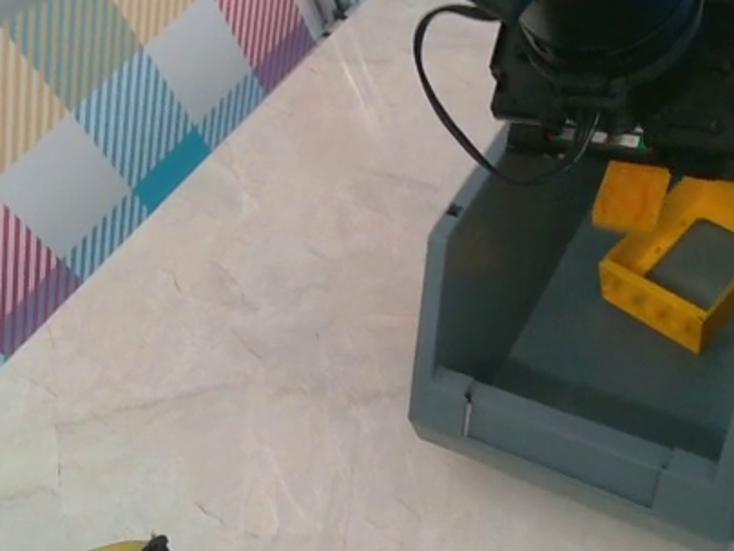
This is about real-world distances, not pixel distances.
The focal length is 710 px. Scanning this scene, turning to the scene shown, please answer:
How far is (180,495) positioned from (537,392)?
214 millimetres

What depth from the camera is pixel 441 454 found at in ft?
1.24

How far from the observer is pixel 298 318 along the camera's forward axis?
47.7 centimetres

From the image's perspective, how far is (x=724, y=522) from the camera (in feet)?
0.84

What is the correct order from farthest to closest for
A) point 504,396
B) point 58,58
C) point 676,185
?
point 58,58, point 676,185, point 504,396

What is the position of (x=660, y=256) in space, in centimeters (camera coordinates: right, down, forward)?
(17.1, -1.1, 40.0)

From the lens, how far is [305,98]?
0.64 meters

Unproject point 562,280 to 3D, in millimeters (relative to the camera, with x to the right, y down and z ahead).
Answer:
(117, 3, 418)

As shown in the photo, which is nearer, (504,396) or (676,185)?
(504,396)

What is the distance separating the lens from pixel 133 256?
0.58m

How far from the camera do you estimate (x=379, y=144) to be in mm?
566

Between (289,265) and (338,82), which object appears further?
(338,82)

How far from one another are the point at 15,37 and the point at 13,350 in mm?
249

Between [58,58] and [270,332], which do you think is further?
[58,58]

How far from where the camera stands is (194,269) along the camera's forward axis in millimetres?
544

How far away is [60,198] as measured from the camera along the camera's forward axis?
618mm

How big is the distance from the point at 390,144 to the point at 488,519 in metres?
0.31

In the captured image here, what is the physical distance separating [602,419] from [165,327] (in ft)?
1.01

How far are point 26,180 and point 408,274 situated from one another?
1.072 feet

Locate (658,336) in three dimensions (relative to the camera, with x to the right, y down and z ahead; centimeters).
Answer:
(15.9, 3.3, 37.3)

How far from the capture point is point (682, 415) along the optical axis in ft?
1.12

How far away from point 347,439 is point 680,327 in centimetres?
19.3

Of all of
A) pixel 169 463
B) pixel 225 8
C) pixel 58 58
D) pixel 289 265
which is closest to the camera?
pixel 169 463
